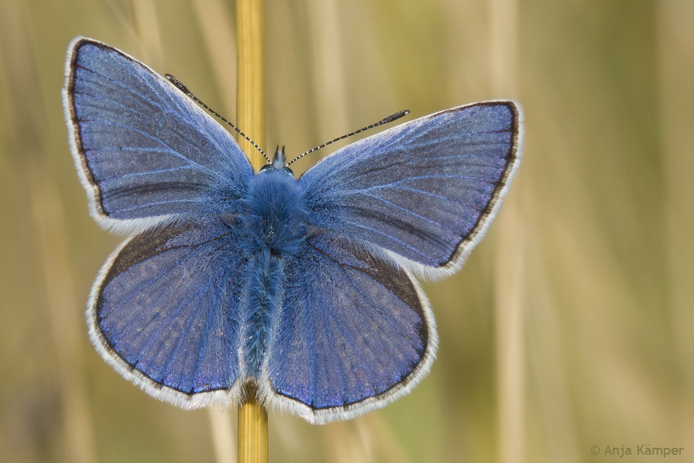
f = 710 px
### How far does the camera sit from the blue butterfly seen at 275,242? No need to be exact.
5 cm.

